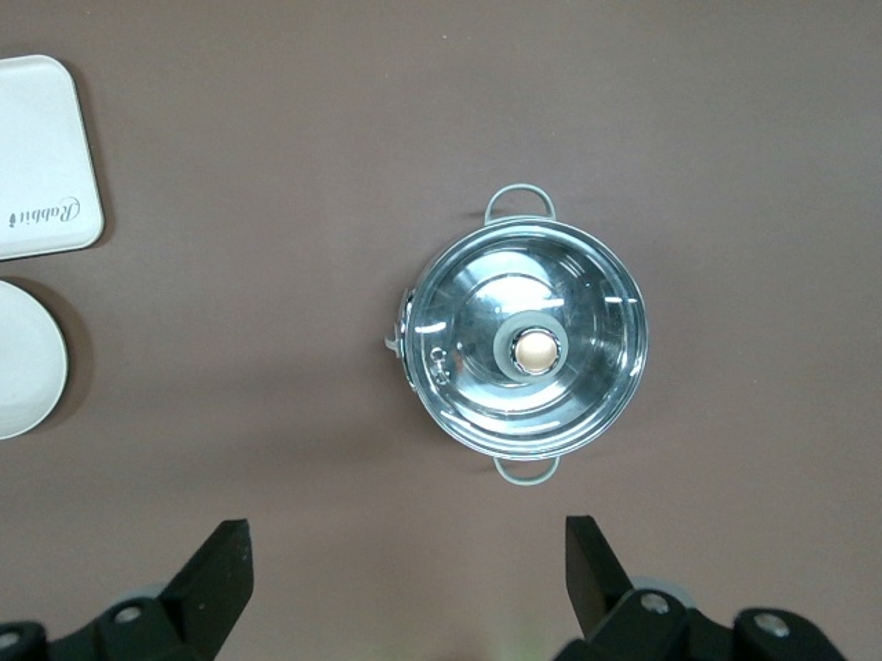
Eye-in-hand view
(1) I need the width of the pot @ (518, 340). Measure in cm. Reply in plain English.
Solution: 24.4 centimetres wide.
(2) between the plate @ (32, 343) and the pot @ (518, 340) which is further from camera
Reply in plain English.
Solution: The plate is deeper.
